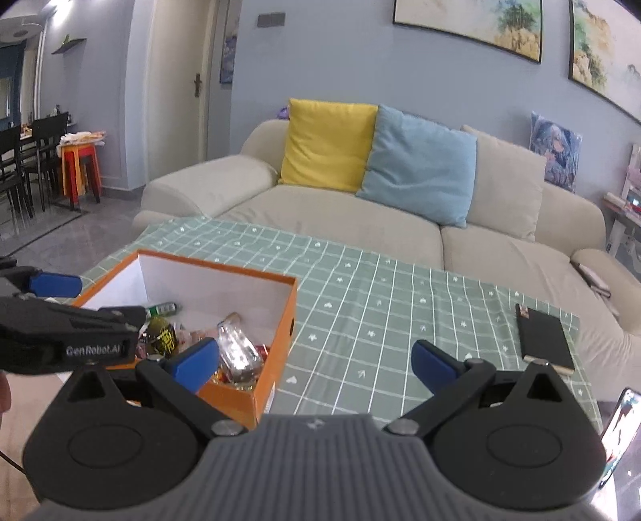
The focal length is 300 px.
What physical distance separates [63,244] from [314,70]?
1856 millimetres

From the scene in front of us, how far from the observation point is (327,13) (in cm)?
114.0

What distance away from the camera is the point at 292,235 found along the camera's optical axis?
825mm

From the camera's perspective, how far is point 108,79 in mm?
1608

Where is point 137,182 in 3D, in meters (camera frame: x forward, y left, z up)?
(2.096, 1.488, 0.727)

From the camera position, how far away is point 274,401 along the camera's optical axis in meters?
0.377

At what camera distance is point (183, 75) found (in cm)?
215.9

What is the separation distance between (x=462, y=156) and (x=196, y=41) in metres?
2.664

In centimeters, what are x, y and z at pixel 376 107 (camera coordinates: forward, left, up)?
(110.8, -25.2, 67.9)

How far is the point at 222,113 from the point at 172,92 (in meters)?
0.579

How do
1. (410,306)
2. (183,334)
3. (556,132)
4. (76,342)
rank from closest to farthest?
(76,342) < (183,334) < (410,306) < (556,132)

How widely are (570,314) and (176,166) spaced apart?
10.018ft

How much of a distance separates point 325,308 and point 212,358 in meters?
0.457

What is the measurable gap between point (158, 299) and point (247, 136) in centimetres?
138.9

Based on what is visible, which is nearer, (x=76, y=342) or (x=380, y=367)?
(x=76, y=342)

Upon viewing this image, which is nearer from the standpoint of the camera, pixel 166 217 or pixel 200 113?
pixel 166 217

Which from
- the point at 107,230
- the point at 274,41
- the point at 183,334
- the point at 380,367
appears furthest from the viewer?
the point at 107,230

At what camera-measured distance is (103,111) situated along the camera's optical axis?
1760 mm

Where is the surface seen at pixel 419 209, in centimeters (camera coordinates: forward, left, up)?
(105.3, -38.0, 22.3)

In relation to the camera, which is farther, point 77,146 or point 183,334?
point 77,146

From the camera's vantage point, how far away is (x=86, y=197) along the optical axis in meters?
2.086

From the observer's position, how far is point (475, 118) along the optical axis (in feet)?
3.865

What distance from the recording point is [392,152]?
1063 mm
